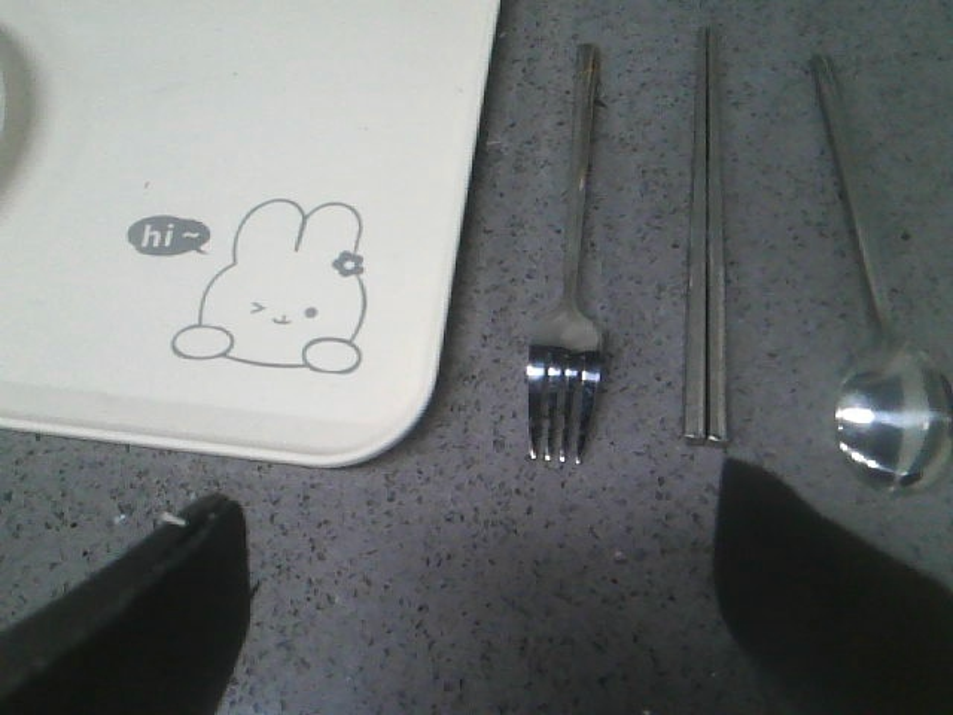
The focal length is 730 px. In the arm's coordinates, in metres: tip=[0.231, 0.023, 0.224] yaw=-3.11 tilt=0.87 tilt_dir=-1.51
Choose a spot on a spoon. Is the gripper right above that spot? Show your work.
Spoon: pixel (895, 401)
Where the gripper would land: (505, 637)
Gap right in the image ≈ 0.130 m
Gap up in the image ≈ 0.070 m
Image right, in the arm's axes = (cos(yaw), sin(yaw)) = (cos(-3.11), sin(-3.11)) = (-1.000, -0.032)
Image up, in the arm's axes = (-sin(yaw), cos(yaw)) = (0.032, -1.000)
Move = gap right · image right + gap up · image up = 0.130 · (-1.000, -0.032) + 0.070 · (0.032, -1.000) = (-0.128, -0.074) m
Goal = tip + move = (0.231, 0.023) + (-0.128, -0.074) = (0.103, -0.051) m
Length of the move = √((-0.128)² + (-0.074)²) = 0.148 m
Lined up (within 0.02 m)? 0.148 ≥ 0.02, so no
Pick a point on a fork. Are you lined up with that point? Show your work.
Fork: pixel (563, 368)
Where the gripper would land: (505, 637)
Gap right in the image ≈ 0.023 m
Gap up in the image ≈ 0.084 m
Image right, in the arm's axes = (cos(yaw), sin(yaw)) = (cos(-3.11), sin(-3.11)) = (-1.000, -0.032)
Image up, in the arm's axes = (-sin(yaw), cos(yaw)) = (0.032, -1.000)
Move = gap right · image right + gap up · image up = 0.023 · (-1.000, -0.032) + 0.084 · (0.032, -1.000) = (-0.020, -0.085) m
Goal = tip + move = (0.231, 0.023) + (-0.020, -0.085) = (0.211, -0.062) m
Length of the move = √((-0.020)² + (-0.085)²) = 0.087 m
Lined up (within 0.02 m)? 0.087 ≥ 0.02, so no
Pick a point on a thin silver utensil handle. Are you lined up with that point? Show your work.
Thin silver utensil handle: pixel (587, 55)
Where the gripper would land: (505, 637)
Gap right in the image ≈ 0.042 m
Gap up in the image ≈ 0.231 m
Image right, in the arm's axes = (cos(yaw), sin(yaw)) = (cos(-3.11), sin(-3.11)) = (-1.000, -0.032)
Image up, in the arm's axes = (-sin(yaw), cos(yaw)) = (0.032, -1.000)
Move = gap right · image right + gap up · image up = 0.042 · (-1.000, -0.032) + 0.231 · (0.032, -1.000) = (-0.035, -0.232) m
Goal = tip + move = (0.231, 0.023) + (-0.035, -0.232) = (0.196, -0.209) m
Length of the move = √((-0.035)² + (-0.232)²) = 0.235 m
Lined up (within 0.02 m)? 0.235 ≥ 0.02, so no
